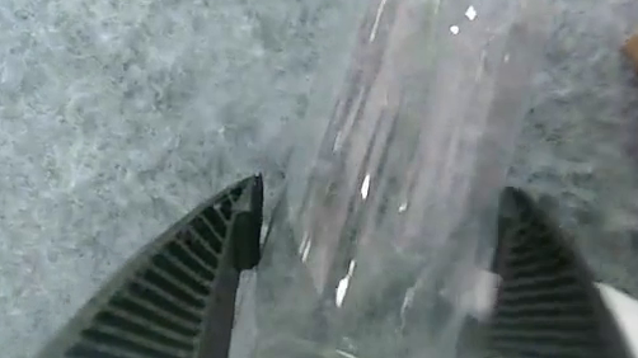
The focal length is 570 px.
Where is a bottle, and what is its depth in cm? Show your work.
Pixel: (414, 60)
Opposite edges: (309, 114), (506, 169)
Apparent span = √((506 - 309)² + (169 - 114)²) = 205 px
Real span ≈ 4.7 cm
Depth = focal length · real span / apparent span = 570 · 4.7 / 205 = 13.1 cm
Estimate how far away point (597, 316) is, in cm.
8.8
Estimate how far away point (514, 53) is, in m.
0.14
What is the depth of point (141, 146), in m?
0.14
